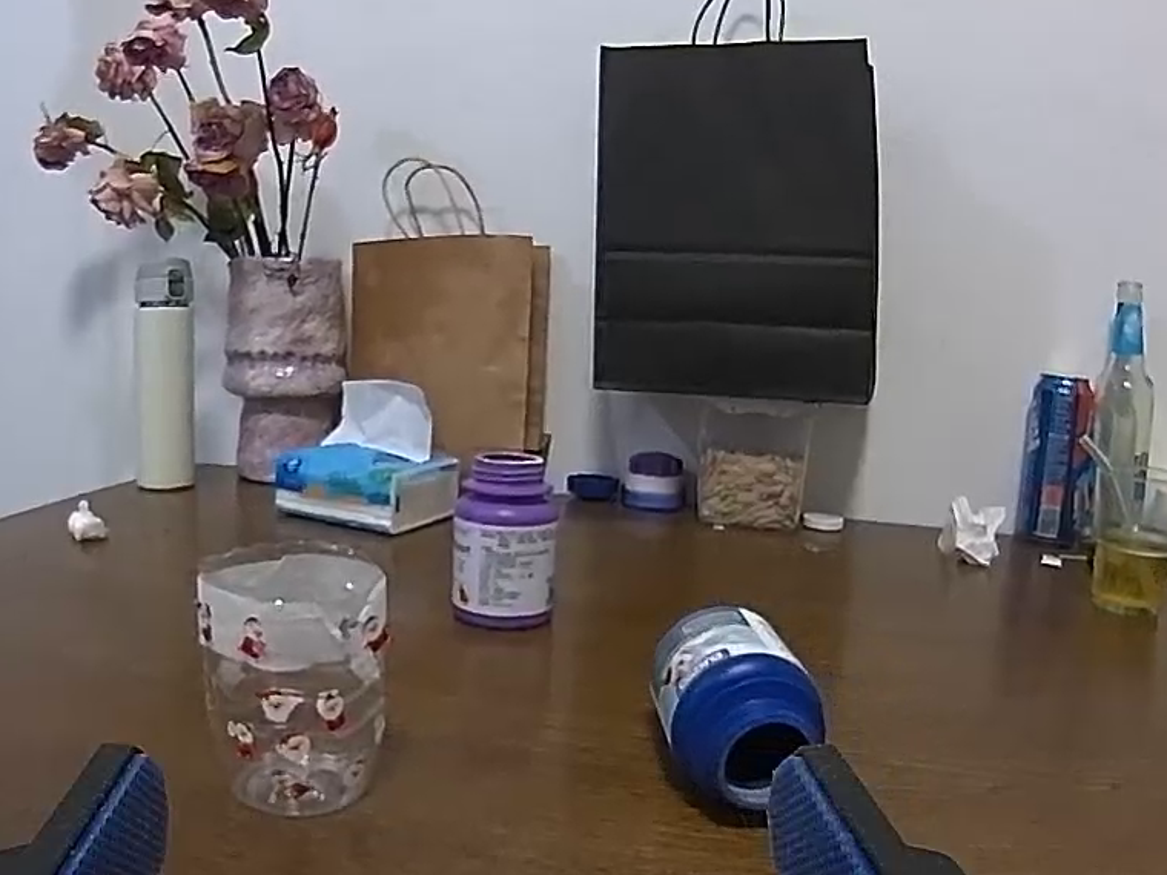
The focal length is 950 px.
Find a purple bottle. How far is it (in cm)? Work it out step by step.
Pixel: (504, 531)
Opposite edges: (497, 626), (511, 452)
Size in the image = √((511 − 497)² + (626 − 452)²) = 175 px
Physical size ≈ 10.1 cm
Depth = focal length × physical size / size in the image = 950 × 10.1 / 175 = 54.8 cm
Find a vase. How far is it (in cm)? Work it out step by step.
Pixel: (283, 303)
Opposite edges: (226, 369), (344, 372)
Size in the image = √((344 − 226)² + (372 − 369)²) = 118 px
Physical size ≈ 12.2 cm
Depth = focal length × physical size / size in the image = 950 × 12.2 / 118 = 98.2 cm
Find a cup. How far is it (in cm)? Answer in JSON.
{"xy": [292, 622], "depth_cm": 31.6}
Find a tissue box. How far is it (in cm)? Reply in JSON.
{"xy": [386, 498], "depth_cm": 76.0}
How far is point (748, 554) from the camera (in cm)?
73.2
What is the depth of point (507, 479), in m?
0.541
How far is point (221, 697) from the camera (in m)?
0.333
